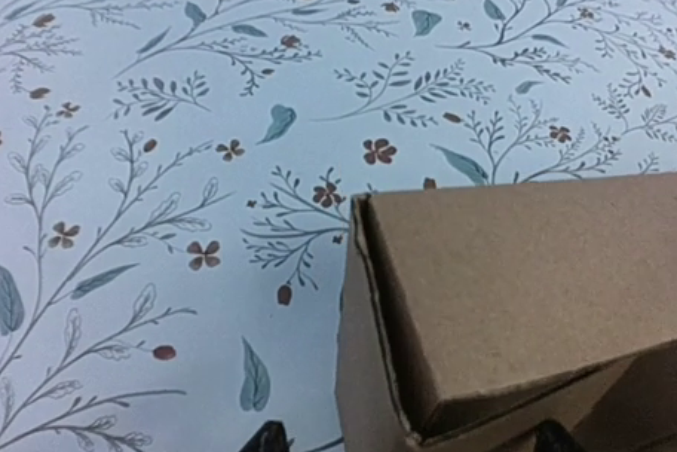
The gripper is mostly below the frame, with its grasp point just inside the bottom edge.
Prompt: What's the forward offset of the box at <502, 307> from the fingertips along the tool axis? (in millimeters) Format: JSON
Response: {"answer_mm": 7}

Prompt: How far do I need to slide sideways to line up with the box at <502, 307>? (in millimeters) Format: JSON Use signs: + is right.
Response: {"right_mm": 16}

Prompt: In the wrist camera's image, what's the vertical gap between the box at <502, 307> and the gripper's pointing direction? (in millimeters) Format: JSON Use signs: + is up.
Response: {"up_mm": 32}

